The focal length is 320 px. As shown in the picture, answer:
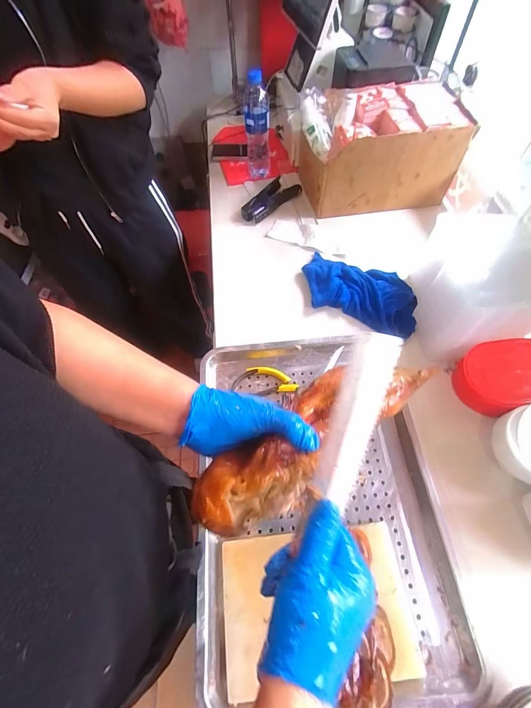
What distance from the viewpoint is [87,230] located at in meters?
0.762

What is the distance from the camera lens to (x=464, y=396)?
1.803ft

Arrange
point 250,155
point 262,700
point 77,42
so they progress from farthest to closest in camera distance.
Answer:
1. point 250,155
2. point 77,42
3. point 262,700

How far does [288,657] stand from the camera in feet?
0.675

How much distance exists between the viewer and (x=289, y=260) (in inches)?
29.80

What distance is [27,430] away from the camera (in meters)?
0.222

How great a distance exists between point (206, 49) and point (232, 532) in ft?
4.710

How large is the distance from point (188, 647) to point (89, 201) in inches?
50.71

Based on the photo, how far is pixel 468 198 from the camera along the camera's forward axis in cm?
74.5

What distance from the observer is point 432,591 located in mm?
409

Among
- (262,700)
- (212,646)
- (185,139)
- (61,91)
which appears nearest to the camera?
(262,700)

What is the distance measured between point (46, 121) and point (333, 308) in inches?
22.63

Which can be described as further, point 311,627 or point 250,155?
point 250,155

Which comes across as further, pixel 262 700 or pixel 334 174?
pixel 334 174

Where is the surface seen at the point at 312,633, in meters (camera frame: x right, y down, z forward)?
(0.031, 0.183, 0.208)

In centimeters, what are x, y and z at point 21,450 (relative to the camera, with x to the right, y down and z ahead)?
(-16.8, 6.6, 21.8)

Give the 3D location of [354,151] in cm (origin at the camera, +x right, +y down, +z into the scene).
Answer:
(19.1, -43.1, 67.5)

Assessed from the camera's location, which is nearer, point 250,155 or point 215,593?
point 215,593

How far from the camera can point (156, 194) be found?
0.815 meters

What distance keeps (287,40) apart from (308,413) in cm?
125.0

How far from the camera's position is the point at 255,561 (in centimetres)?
42.1

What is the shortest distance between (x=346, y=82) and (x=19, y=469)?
951mm

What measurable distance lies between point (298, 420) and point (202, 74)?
1443 mm
